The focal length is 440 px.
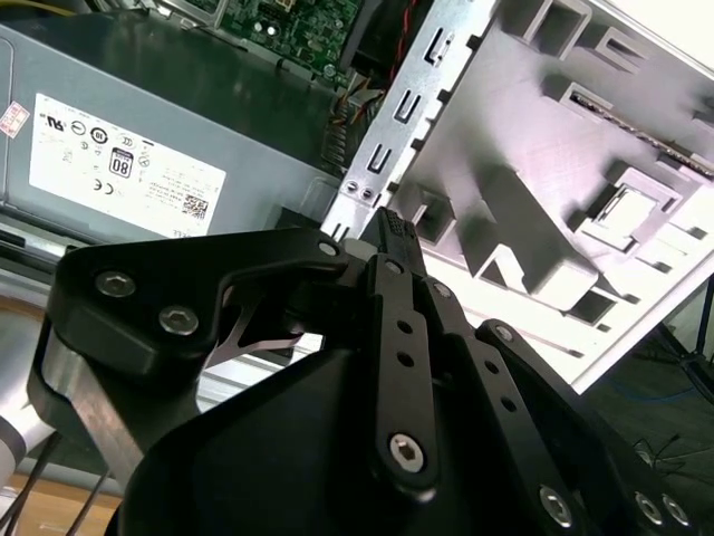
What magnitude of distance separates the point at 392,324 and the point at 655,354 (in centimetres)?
185.5

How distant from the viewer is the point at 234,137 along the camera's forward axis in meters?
0.181

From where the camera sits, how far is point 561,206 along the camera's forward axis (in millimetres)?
363

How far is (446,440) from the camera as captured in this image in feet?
0.262

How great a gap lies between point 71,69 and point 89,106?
0.014m

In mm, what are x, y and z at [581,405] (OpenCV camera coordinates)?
(51, 32, 99)

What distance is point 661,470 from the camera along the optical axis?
2003mm

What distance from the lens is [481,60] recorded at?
0.999 ft

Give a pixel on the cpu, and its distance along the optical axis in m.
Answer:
(638,211), 0.350 m

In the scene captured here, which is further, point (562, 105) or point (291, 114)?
point (562, 105)

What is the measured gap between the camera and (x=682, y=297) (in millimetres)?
421

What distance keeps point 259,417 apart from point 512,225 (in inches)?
10.45

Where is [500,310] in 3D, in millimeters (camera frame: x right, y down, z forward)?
(142, 44, 432)

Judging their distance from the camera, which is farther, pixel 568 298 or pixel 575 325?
pixel 575 325

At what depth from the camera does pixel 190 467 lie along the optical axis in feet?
0.185

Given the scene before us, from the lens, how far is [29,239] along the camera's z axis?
0.196 metres

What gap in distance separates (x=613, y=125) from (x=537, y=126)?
0.186ft
